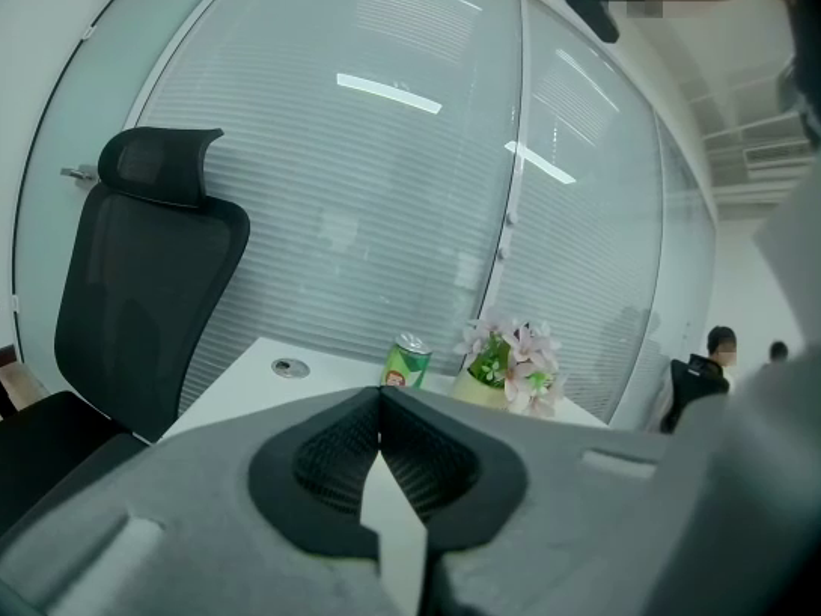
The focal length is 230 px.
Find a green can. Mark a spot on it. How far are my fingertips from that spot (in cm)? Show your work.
Where the fingertips would meet: at (398, 384), depth ≈ 11.0 cm
Green can: at (408, 356), depth ≈ 32.1 cm
Forward = object depth - fingertip depth = 32.1 - 11.0 = 21.1 cm
Right of the fingertips ≈ 3.0 cm
Down from the fingertips ≈ 5.8 cm
Total distance = √(forward² + right² + down²) = √(21.1² + 3.0² + 5.8²) = 22.1 cm
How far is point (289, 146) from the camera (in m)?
0.460
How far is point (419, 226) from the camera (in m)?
0.528
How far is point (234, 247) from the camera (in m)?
0.346
